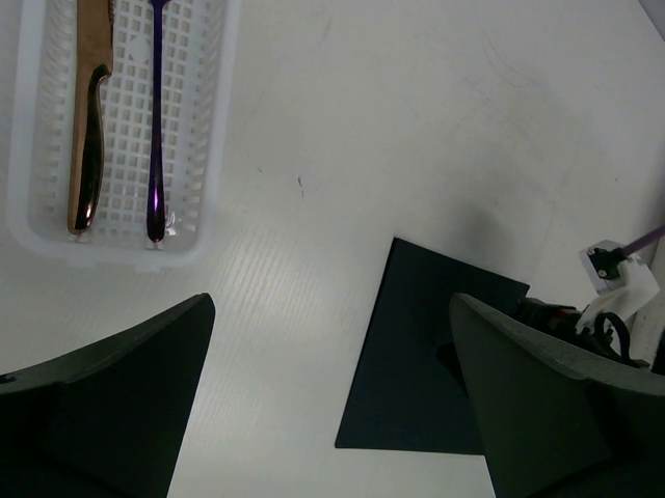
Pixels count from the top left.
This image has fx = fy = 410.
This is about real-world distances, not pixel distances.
The distance from the spot at (483,107) to the spot at (526,360) is 14.7 inches.
The spot at (401,321) has a depth from the camera of 15.1 inches.
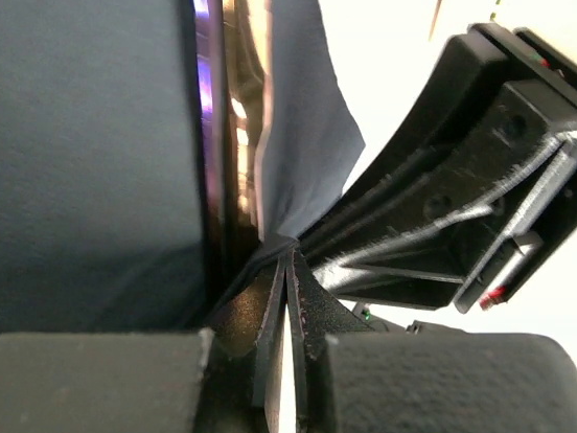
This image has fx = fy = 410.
The distance from the spot at (312,75) to the spot at (534,61) is 2.8 inches.
The spot at (515,90) has a depth from the camera of 4.4 inches.
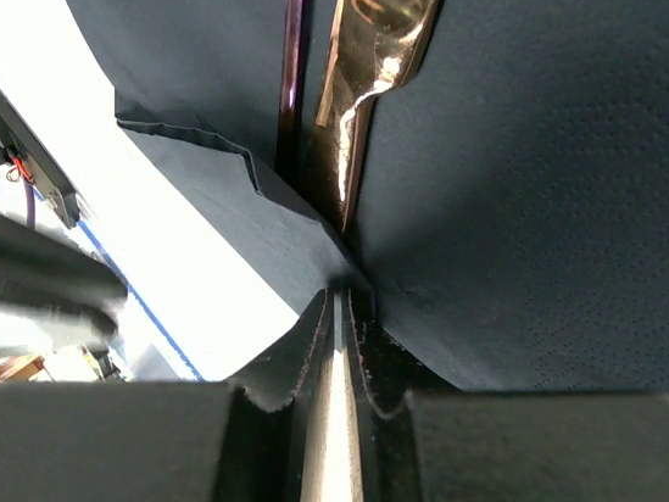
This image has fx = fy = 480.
The distance from the spot at (59,297) to the spot at (68,277) is 0.2 inches.
The spot at (457,116) has a depth from the camera of 3.6 inches.
